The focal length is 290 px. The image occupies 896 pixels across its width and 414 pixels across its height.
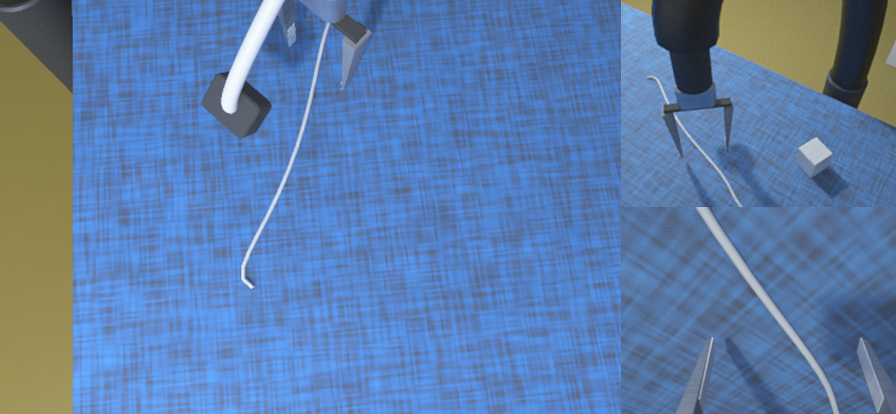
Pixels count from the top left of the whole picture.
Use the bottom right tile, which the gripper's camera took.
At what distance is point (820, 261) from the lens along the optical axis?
133 millimetres

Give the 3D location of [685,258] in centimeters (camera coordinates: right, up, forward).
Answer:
(-3.3, 2.3, 13.4)

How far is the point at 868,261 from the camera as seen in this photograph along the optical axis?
0.133 metres

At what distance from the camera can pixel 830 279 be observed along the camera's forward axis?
13.9cm

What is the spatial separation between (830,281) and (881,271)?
24 millimetres

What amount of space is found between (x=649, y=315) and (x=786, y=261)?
0.257 feet

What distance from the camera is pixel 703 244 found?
12.9 centimetres

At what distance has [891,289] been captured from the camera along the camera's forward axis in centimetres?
14.3

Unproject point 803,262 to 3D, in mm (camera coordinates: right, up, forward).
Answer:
(21, 22, 134)

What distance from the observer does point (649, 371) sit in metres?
0.185

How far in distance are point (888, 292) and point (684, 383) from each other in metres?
0.137

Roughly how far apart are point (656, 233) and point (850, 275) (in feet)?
0.297

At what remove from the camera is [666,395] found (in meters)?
0.201

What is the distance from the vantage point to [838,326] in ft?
0.522

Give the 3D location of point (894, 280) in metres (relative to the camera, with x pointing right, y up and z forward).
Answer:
(0.067, 0.015, 0.140)

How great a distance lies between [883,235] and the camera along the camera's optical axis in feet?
0.410

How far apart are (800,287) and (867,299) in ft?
0.117

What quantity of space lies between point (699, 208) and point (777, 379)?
0.119 meters
